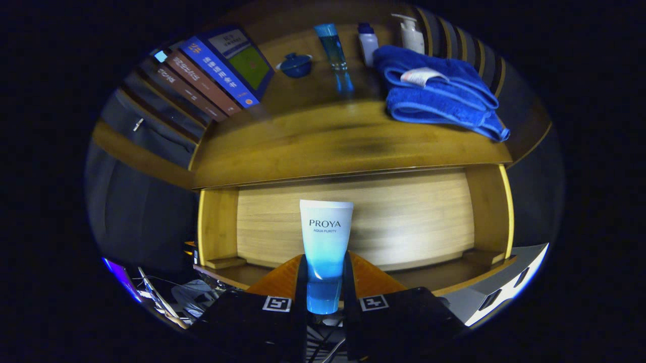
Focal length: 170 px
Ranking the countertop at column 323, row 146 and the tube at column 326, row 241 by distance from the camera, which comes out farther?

the countertop

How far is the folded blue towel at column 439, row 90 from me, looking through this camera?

11.9cm

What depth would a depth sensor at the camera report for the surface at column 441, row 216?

22.7cm

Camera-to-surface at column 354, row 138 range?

19.6cm

